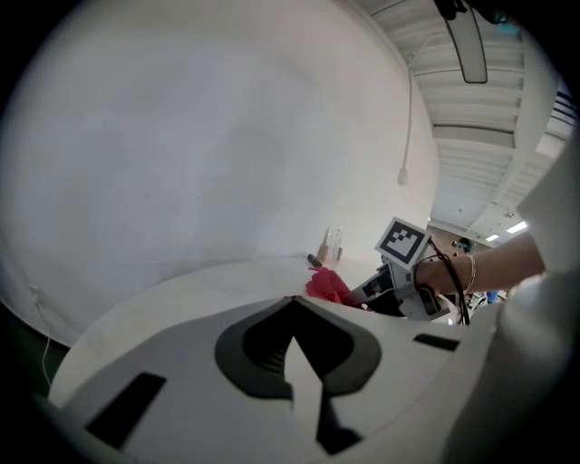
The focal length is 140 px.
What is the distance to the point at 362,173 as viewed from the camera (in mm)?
497

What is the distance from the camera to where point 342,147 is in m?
0.410

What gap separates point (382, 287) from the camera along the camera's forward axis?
7.81 inches

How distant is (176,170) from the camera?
0.740ft

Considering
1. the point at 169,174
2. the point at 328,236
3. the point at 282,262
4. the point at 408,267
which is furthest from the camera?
the point at 328,236

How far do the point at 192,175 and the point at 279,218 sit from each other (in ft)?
0.804

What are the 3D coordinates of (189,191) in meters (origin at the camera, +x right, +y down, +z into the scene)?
(-0.222, -0.091, 0.255)

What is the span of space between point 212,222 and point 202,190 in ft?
0.254

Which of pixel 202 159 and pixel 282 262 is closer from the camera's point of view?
pixel 202 159

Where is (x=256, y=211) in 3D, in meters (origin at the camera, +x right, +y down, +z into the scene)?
(-0.089, -0.055, 0.349)

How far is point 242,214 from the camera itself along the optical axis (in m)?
0.332

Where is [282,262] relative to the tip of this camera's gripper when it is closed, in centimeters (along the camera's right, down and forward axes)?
(-3.4, 3.6, 29.5)

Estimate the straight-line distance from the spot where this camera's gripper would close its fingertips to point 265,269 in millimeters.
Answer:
245

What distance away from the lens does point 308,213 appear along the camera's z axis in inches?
17.03

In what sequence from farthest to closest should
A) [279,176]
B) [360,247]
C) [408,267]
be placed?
[360,247], [279,176], [408,267]

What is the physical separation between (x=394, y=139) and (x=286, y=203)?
0.729 meters

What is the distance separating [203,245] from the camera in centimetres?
30.4

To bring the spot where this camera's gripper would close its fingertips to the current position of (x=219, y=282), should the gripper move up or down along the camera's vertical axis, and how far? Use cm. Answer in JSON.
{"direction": "down", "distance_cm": 4.6}

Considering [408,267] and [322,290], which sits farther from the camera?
[322,290]

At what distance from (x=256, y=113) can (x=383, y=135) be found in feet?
1.972

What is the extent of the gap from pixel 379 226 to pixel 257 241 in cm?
67.1

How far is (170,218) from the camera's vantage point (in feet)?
0.815

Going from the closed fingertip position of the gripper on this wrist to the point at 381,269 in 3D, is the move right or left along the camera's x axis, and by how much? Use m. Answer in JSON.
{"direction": "right", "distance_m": 0.144}

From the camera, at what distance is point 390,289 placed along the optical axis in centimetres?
19.1

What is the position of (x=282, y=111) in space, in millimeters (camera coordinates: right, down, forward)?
(-22, -315, 284)

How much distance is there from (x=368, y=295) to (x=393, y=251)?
0.091 metres
